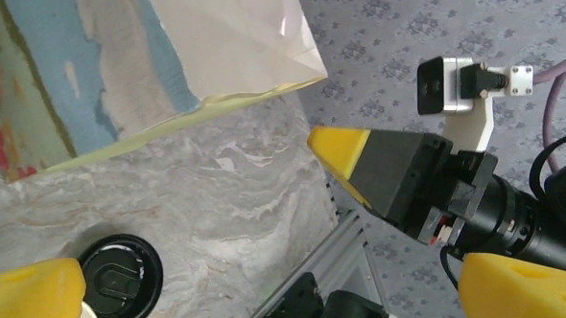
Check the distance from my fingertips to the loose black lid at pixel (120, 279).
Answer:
13.0 inches
